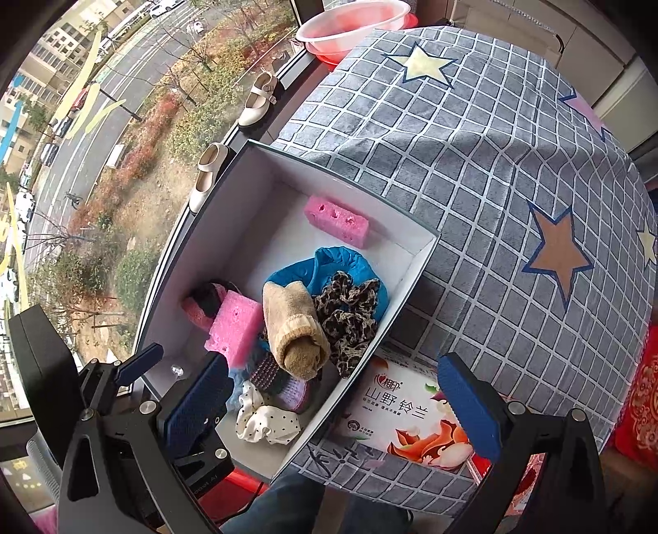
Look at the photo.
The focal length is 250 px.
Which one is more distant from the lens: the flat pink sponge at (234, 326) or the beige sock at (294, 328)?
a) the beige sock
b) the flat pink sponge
b)
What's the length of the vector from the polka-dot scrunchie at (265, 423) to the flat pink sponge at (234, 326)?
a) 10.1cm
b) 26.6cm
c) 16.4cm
a)
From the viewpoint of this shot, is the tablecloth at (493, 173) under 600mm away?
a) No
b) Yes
b)
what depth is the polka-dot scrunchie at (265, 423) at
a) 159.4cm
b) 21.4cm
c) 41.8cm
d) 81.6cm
b)
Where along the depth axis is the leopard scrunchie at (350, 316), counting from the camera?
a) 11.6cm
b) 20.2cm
b)
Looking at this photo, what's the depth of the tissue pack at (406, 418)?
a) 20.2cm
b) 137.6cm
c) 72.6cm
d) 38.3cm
a)
